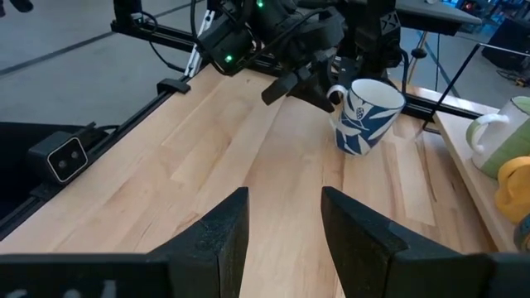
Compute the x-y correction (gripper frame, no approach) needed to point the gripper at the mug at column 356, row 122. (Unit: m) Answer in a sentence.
It's 0.136 meters to the right and 0.052 meters down in the gripper's frame.
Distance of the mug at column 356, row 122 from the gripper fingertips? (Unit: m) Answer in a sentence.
The gap between the jaw tips and the mug at column 356, row 122 is about 0.346 meters.
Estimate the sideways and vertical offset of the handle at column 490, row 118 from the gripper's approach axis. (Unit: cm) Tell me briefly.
Move 30.7 centimeters to the right and 3.3 centimeters down.
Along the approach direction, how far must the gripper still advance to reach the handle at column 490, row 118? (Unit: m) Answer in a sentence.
Counting only the direction the gripper points, the handle at column 490, row 118 is ahead of the jaw tips by 0.268 meters.
